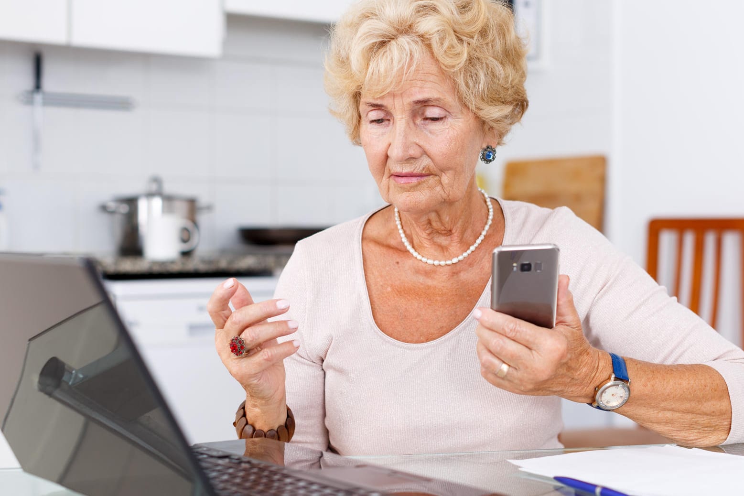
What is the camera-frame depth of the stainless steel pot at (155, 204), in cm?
265.4
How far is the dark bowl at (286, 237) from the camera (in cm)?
282.2
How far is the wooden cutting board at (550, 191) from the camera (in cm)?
288.7
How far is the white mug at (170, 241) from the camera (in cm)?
253.9
